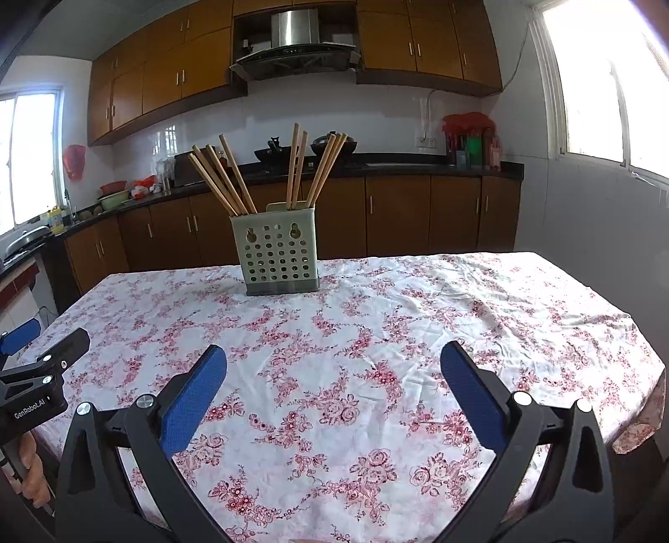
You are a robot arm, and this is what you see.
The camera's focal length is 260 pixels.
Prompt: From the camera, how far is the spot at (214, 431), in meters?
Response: About 0.191 m.

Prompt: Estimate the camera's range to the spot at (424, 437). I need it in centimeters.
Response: About 18.4 cm.

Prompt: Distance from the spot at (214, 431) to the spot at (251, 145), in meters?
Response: I'd say 2.102 m.

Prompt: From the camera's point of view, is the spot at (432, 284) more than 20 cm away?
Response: yes

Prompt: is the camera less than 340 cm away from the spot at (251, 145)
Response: yes

